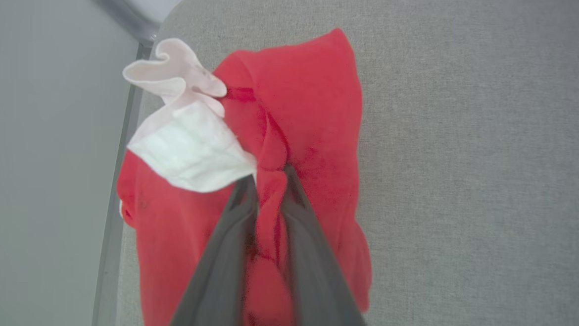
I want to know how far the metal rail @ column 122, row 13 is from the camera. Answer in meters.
Estimated at 0.486 meters.
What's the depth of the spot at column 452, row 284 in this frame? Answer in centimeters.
Looks like 20.0 centimeters.
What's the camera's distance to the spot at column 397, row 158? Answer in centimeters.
Depth: 21.6 centimeters.
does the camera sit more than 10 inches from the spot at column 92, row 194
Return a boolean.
True
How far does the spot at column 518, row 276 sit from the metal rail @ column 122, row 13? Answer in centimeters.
It comes to 74.9 centimeters.
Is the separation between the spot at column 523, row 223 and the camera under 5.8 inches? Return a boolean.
False
